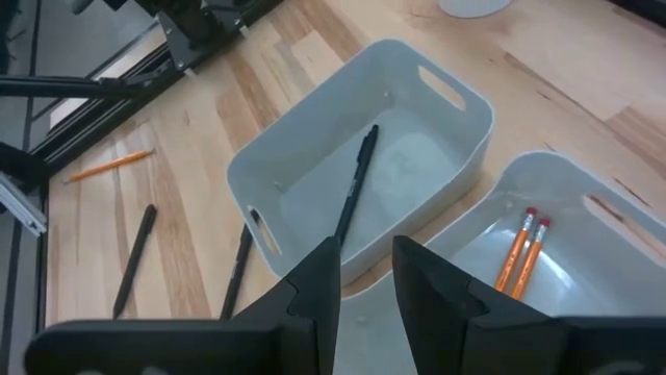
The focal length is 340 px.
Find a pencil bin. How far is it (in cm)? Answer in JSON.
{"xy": [289, 172], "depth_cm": 34.7}
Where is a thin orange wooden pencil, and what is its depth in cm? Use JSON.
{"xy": [135, 156], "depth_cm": 49.5}
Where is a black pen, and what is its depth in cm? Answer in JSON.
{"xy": [364, 156], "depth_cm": 33.8}
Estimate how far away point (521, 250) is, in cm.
25.4
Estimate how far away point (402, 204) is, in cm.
30.9
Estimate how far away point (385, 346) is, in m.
0.266
